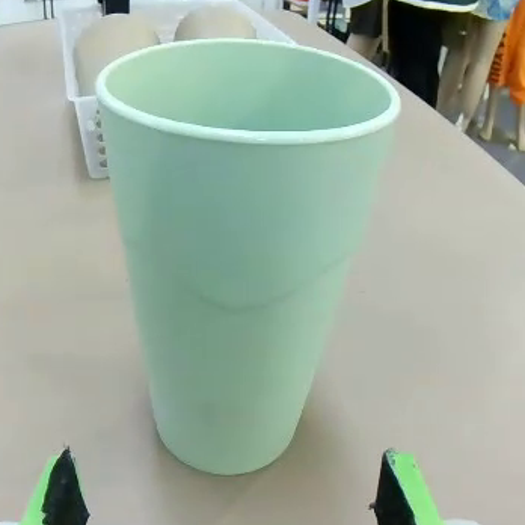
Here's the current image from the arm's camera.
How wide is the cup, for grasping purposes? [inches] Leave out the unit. 2.9
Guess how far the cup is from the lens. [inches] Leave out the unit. 5.6
